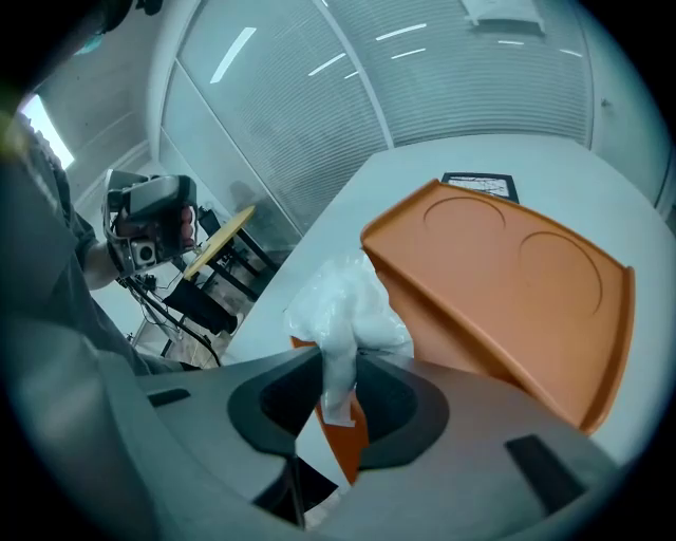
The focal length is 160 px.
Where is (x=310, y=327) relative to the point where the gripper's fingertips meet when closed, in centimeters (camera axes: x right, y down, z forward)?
(-1.2, -1.4, 0.0)

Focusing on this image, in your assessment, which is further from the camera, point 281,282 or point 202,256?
point 202,256

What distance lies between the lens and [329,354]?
0.315 ft

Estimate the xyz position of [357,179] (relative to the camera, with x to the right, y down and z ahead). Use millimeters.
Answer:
(72, -338, 545)

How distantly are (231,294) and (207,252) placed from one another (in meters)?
1.29

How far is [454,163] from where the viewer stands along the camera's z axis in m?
0.34

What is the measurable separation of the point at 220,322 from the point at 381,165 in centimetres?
215.8

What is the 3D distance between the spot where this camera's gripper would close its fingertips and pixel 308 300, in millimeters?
35

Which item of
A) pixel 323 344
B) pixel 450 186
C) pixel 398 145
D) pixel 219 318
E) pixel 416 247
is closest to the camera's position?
pixel 323 344

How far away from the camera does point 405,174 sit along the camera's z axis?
1.347ft

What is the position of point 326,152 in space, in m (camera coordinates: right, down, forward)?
(-0.067, -0.707, 0.836)

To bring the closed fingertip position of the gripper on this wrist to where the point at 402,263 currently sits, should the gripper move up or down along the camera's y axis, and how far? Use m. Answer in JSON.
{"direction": "up", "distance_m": 0.059}

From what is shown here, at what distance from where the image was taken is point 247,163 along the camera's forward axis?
1.09 m

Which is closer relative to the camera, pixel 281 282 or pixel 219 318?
pixel 281 282

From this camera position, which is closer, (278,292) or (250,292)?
(278,292)

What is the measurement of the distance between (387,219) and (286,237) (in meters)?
1.82

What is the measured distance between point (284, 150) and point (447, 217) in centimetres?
117.8

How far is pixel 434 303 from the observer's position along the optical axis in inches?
4.28

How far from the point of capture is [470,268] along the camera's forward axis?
0.348ft

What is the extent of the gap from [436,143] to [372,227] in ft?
2.25

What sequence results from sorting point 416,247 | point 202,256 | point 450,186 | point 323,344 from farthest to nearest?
1. point 202,256
2. point 450,186
3. point 416,247
4. point 323,344

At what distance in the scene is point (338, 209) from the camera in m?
0.43

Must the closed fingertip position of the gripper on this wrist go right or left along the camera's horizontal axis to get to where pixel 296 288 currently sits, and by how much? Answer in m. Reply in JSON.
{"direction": "left", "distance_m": 0.072}

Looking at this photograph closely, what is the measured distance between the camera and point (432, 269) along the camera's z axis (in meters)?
0.12

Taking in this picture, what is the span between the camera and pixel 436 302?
0.11 meters

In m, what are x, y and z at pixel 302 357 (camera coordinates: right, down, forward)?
(-0.020, 0.049, 0.082)

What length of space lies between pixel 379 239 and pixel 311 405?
16.3 centimetres
